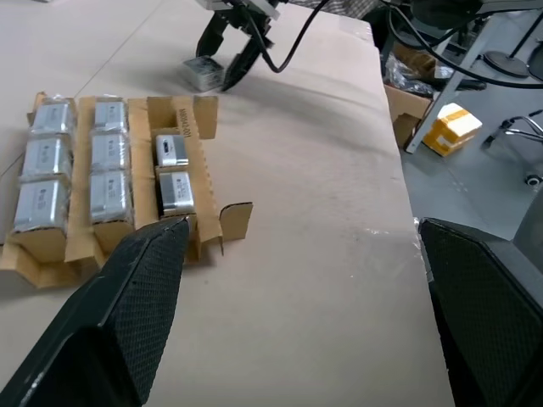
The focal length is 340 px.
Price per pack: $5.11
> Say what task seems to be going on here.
Robot grippers seem to be moving wrapped silver packages into or out of a cardboard carton.
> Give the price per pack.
$5.11
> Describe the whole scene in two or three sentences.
A pale tabletop holds an open cardboard carton with rows of silver, plastic-wrapped packages on the left. At the top, a black gripper with a cable is at another wrapped package, while two dark textured gripper fingers frame the bottom of the view. Beyond the table's right edge are a grey floor, a yellow and white box, and part of a wheeled chair.
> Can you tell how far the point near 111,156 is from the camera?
around 24.8 centimeters
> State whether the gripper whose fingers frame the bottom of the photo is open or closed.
Open
